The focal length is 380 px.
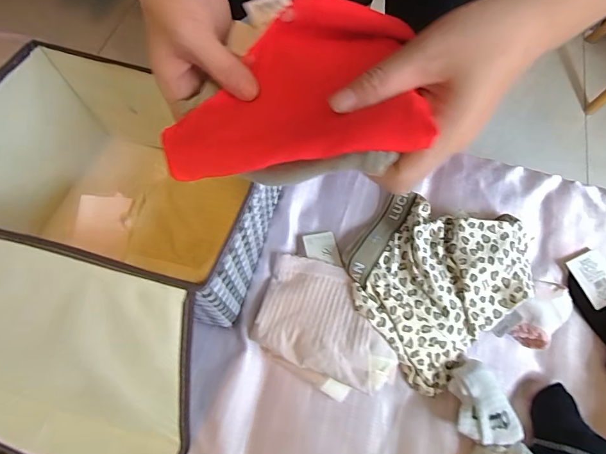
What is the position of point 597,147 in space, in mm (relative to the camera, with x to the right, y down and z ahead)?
(920, -248, 1104)

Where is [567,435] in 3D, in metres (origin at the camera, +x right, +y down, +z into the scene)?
(0.262, 0.206, 0.370)

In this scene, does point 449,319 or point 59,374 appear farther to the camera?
point 449,319

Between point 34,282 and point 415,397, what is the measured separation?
0.37m

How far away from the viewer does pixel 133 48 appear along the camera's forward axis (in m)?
1.31

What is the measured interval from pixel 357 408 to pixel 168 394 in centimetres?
18.9

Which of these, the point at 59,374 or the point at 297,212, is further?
the point at 297,212

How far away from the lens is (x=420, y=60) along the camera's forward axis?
189mm

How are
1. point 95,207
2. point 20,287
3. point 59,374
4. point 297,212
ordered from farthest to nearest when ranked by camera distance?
point 297,212 > point 95,207 > point 59,374 > point 20,287

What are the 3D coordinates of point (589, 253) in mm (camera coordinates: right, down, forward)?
(356, 33, 447)

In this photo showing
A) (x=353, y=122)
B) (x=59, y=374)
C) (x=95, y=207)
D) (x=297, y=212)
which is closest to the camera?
(x=353, y=122)

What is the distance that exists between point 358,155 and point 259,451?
34.2 cm

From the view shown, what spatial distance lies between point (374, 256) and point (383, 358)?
108mm

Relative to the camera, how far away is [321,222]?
48.8 centimetres

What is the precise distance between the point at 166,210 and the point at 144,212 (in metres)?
0.02

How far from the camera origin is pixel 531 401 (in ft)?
1.32

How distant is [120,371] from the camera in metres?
0.35

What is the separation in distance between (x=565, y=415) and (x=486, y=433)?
0.09m

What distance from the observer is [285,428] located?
409 millimetres

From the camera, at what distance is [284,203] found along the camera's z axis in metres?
0.49

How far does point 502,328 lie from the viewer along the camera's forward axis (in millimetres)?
409

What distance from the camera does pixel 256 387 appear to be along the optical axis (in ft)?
1.40

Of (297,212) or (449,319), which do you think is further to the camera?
(297,212)
